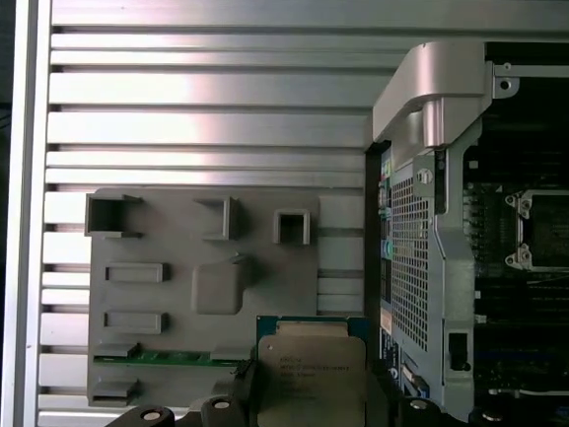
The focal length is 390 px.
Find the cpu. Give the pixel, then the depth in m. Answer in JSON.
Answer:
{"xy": [312, 379], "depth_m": 0.151}

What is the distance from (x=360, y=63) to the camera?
38.6 centimetres

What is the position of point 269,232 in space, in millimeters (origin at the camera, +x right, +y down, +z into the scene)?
(-14, 18, 374)

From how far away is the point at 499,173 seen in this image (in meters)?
0.356

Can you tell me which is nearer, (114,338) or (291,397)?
(291,397)

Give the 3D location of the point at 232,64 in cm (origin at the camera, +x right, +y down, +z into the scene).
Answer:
(-5.2, -14.7, 39.0)

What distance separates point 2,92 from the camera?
50.60 inches

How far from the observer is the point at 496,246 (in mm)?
353

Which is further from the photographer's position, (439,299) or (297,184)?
(297,184)

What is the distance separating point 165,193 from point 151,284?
0.088 meters

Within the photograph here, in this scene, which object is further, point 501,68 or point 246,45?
point 246,45

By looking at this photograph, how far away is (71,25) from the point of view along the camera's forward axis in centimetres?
39.7

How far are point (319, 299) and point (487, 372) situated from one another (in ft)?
0.504

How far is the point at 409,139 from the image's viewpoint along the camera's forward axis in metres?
0.272

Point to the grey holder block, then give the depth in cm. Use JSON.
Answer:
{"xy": [202, 286], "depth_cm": 23.4}

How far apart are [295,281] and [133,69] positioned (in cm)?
26.4

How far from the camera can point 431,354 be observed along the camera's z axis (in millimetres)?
223

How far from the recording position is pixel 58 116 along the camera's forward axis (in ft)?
1.285

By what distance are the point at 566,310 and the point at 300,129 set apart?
0.974 feet
